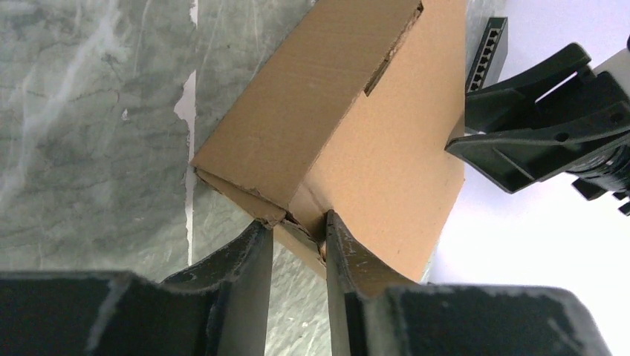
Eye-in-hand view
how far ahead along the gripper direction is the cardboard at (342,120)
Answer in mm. 21 mm.
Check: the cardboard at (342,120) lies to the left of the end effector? Nope.
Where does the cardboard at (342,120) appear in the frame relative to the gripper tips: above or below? Above.
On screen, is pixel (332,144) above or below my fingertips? Above.
